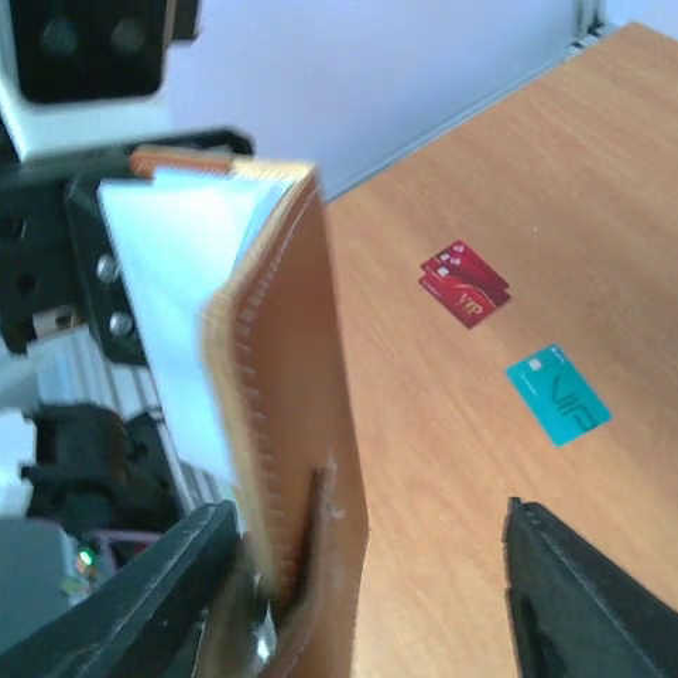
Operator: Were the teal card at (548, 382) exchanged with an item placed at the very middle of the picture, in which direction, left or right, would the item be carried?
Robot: right
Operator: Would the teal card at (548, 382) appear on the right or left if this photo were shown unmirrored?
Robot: right
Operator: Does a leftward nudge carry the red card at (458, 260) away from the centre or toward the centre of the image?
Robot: toward the centre
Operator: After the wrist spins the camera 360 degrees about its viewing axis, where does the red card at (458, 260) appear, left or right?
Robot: right
